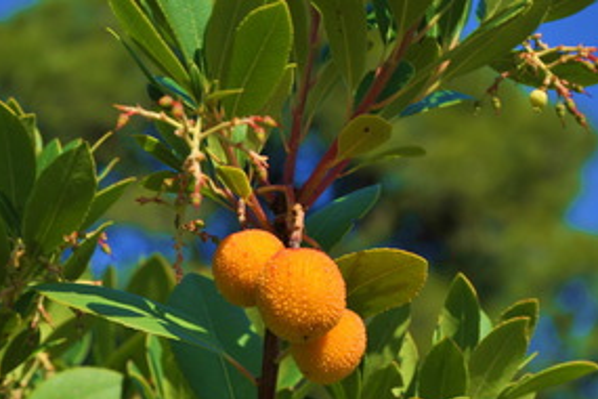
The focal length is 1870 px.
Tell me if the round fruit at <301, 295> is nearer to the camera than 20 centimetres.

no

How much farther away does the spot at pixel <80, 391> sit than the spot at pixel <206, 7>? Roughly is fine. Spell it out.

fourteen centimetres

How far is the fruit cluster from me, looking through this camera? Roughly is fine. Spell it out.

forty-one centimetres

I need to know: is the green leaf at <131, 311> over 95 centimetres from the camera?

no

Roughly how far is the round fruit at <301, 295> from the green leaf at <131, 311> in the actual scene? Roughly is fine. Spell it out.

five centimetres

distance from camera to the spot at pixel <206, 5>? Roughly is fine. Spell it out.

forty-five centimetres

Determine whether the spot at pixel <9, 206> is located at a distance greater than 20 centimetres from the camera.

yes

